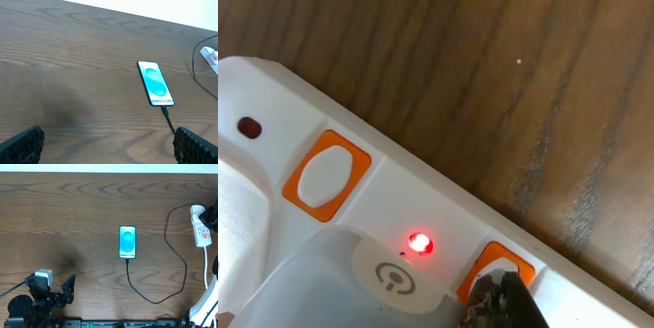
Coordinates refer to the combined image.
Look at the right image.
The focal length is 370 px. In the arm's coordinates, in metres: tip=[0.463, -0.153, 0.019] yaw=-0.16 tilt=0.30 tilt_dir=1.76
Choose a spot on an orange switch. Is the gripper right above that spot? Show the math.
Orange switch: pixel (488, 262)
Going straight down, the gripper lands at: (490, 264)
Offset right in the image ≈ 0.001 m
Offset up in the image ≈ 0.009 m
Image right, in the arm's axes = (cos(yaw), sin(yaw)) = (cos(-0.16), sin(-0.16)) = (0.987, -0.159)
Image up, in the arm's axes = (-sin(yaw), cos(yaw)) = (0.159, 0.987)
Move = offset right × image right + offset up × image up = 0.001 × (0.987, -0.159) + 0.009 × (0.159, 0.987) = (0.002, 0.009) m
New position = tip + move = (0.463, -0.153) + (0.002, 0.009) = (0.465, -0.144) m
Length of the move = √(0.002² + 0.009²) = 0.009 m
Lined up (within 0.02 m)? 0.009 < 0.02, so yes
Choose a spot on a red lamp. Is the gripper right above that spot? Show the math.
Red lamp: pixel (419, 243)
Going straight down, the gripper lands at: (490, 264)
Offset right in the image ≈ -0.018 m
Offset up in the image ≈ 0.014 m
Image right, in the arm's axes = (cos(yaw), sin(yaw)) = (cos(-0.16), sin(-0.16)) = (0.987, -0.159)
Image up, in the arm's axes = (-sin(yaw), cos(yaw)) = (0.159, 0.987)
Move = offset right × image right + offset up × image up = -0.018 × (0.987, -0.159) + 0.014 × (0.159, 0.987) = (-0.016, 0.017) m
New position = tip + move = (0.463, -0.153) + (-0.016, 0.017) = (0.447, -0.136) m
Length of the move = √((-0.016)² + 0.017²) = 0.023 m
Lined up (within 0.02 m)? 0.023 ≥ 0.02, so no
